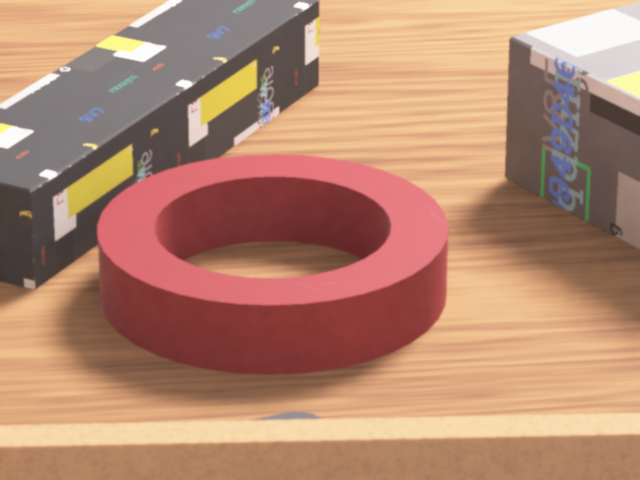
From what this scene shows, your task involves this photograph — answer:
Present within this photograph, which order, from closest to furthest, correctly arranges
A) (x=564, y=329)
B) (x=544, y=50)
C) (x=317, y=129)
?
(x=564, y=329) < (x=544, y=50) < (x=317, y=129)

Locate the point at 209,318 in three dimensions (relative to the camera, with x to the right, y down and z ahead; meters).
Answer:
(-0.034, 0.024, 0.832)

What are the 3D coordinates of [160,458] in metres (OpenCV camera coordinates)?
(-0.033, 0.045, 0.561)

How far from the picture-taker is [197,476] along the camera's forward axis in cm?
56.3

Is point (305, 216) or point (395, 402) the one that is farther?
point (305, 216)

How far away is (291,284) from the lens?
33.04 inches

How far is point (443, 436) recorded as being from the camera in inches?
22.14

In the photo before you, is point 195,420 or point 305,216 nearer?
point 195,420

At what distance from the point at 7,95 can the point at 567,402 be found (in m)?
0.307

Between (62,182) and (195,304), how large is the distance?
0.270 feet

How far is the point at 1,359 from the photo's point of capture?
0.846 meters

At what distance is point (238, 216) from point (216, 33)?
105 mm

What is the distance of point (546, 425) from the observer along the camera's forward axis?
1.859 feet

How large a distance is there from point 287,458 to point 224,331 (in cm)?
27.2

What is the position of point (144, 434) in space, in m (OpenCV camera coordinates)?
(-0.036, 0.040, 0.563)

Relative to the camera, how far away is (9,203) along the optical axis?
0.879 metres

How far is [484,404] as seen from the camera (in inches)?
32.31

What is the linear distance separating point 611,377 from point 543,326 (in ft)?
0.126

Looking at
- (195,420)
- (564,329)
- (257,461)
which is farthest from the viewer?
(564,329)

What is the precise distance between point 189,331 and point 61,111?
127 mm

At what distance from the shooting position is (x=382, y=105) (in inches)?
40.48

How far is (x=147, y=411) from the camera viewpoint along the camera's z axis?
81.7 cm

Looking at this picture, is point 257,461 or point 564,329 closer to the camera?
point 257,461
